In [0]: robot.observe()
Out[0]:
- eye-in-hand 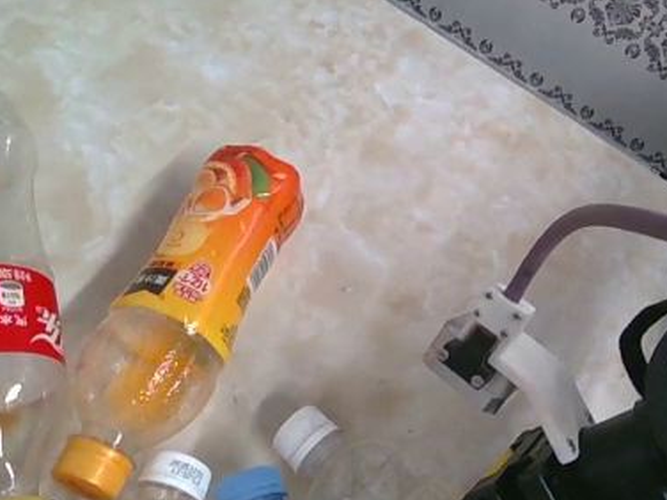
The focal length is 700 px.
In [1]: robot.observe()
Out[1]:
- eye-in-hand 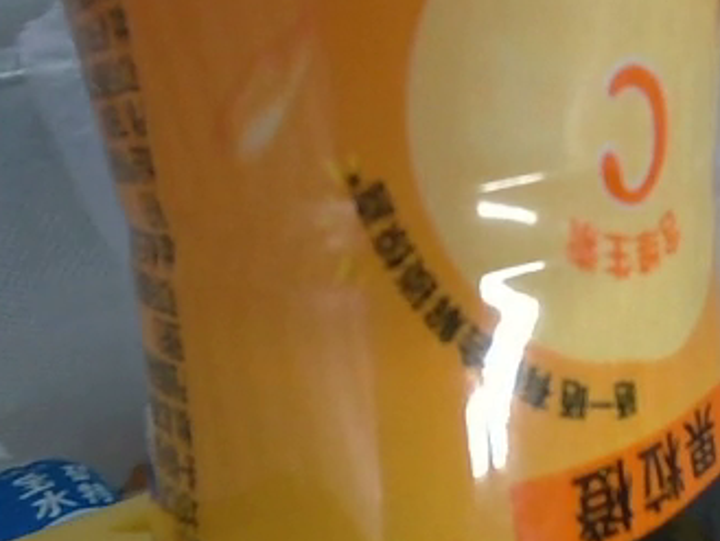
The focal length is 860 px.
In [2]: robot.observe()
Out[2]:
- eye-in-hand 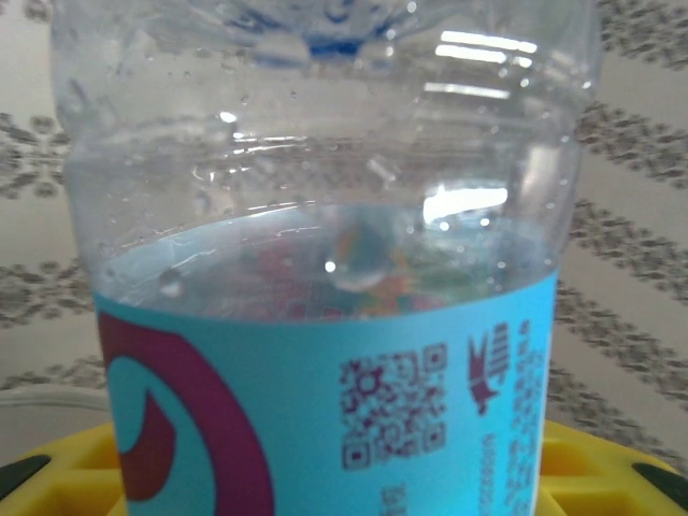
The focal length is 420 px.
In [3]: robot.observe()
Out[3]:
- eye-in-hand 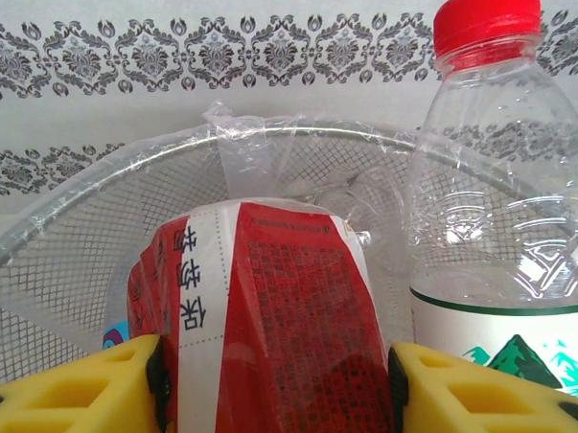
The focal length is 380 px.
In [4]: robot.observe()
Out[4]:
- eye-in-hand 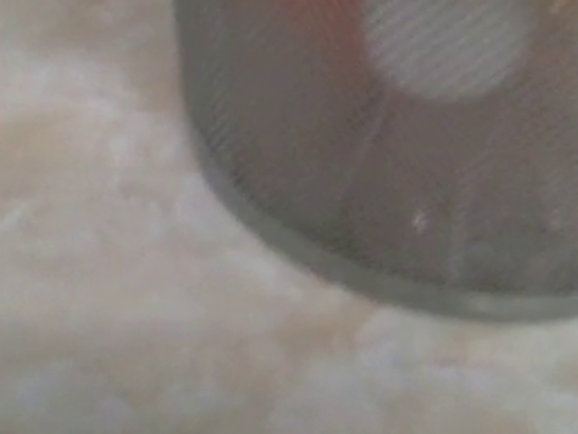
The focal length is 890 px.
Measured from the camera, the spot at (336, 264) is 28.1 centimeters away.
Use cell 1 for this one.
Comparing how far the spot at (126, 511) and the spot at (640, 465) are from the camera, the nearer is the spot at (640, 465).
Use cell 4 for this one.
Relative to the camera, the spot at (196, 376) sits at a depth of 26.6 centimeters.
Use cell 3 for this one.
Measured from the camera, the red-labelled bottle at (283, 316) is 8.3 centimeters away.
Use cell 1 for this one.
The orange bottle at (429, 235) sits 4.8 centimeters from the camera.
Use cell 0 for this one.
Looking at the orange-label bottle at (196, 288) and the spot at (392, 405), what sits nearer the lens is the orange-label bottle at (196, 288).
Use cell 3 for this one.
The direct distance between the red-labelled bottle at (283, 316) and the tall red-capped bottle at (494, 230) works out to 7.4 centimeters.
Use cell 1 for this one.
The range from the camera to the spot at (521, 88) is 4.7 centimeters.
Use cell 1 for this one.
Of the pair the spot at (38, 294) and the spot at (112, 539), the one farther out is the spot at (38, 294).
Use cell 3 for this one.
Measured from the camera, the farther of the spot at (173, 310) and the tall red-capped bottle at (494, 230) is the tall red-capped bottle at (494, 230).
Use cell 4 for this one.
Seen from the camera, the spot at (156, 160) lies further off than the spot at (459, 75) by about 11.2 centimeters.
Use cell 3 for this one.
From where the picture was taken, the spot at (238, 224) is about 9.2 centimeters away.
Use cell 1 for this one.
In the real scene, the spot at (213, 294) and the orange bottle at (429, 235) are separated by 1.4 centimeters, point to point.
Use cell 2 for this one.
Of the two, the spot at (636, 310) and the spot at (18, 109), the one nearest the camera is the spot at (18, 109).
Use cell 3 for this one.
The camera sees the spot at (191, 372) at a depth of 7.8 centimeters.
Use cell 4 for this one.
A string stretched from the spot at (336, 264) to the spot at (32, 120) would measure 13.4 centimeters.
